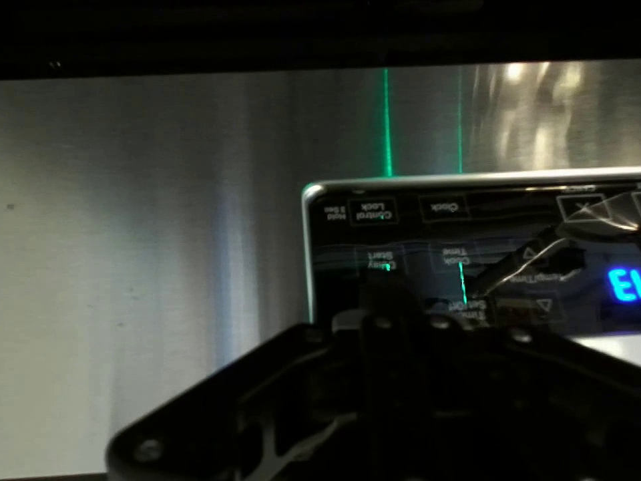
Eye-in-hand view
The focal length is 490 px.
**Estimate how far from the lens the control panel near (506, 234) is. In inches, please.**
7.5

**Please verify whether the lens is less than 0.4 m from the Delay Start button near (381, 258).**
Yes.

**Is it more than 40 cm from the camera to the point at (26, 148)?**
No.

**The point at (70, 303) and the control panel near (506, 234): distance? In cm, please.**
16.3

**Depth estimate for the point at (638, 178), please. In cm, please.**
20.7

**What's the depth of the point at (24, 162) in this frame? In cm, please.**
19.0

